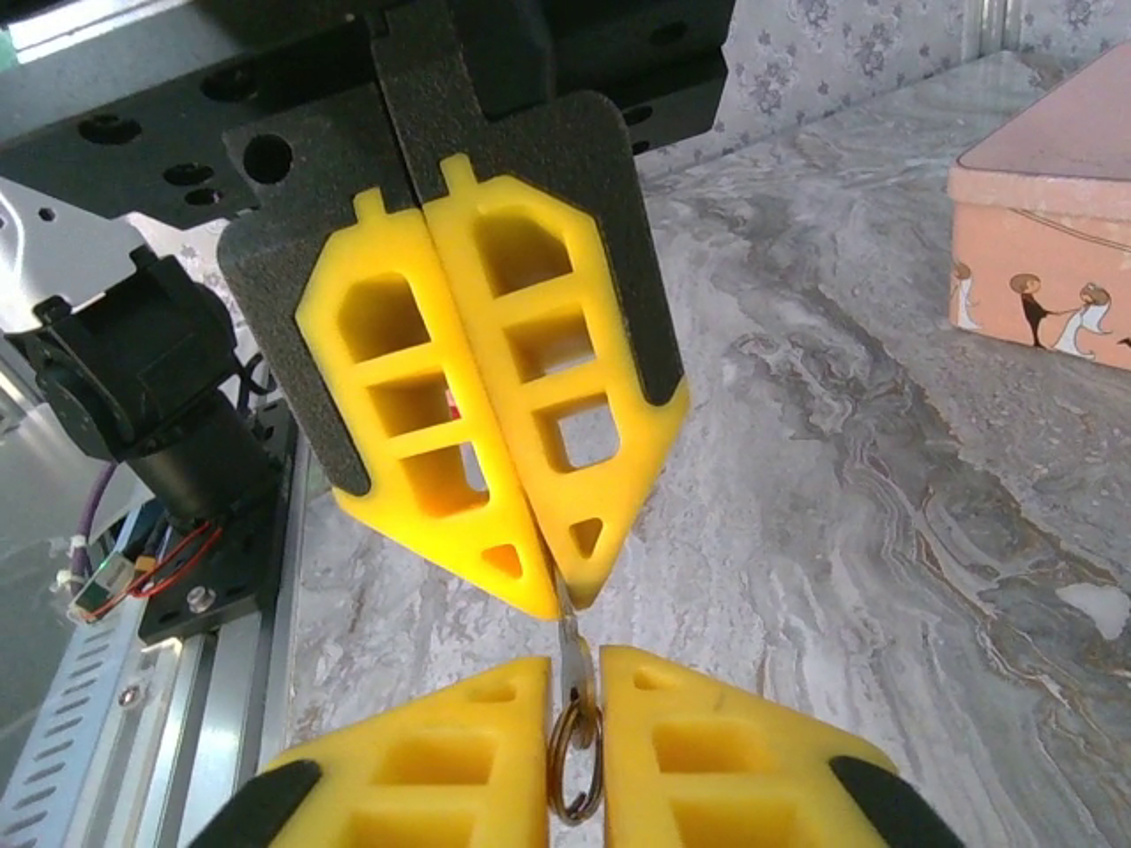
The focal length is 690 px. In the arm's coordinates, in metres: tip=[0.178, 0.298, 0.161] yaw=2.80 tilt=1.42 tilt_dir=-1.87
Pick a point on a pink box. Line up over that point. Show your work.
Pink box: at (1043, 193)
Spot straight below the gripper: (575, 686)
Gap right in the image ≈ 0.192 m
Gap up in the image ≈ 0.233 m
Image right, in the arm's axes = (cos(yaw), sin(yaw)) = (cos(2.80), sin(2.80)) = (-0.942, 0.335)
Image up, in the arm's axes = (-sin(yaw), cos(yaw)) = (-0.335, -0.942)
Move = gap right * image right + gap up * image up = 0.192 * (-0.942, 0.335) + 0.233 * (-0.335, -0.942) = (-0.259, -0.155) m
Goal = tip + move = (0.178, 0.298) + (-0.259, -0.155) = (-0.081, 0.143) m
Length of the move = sqrt((-0.259)^2 + (-0.155)^2) = 0.302 m
Already lined up (within 0.02 m)? 0.302 >= 0.02, so no
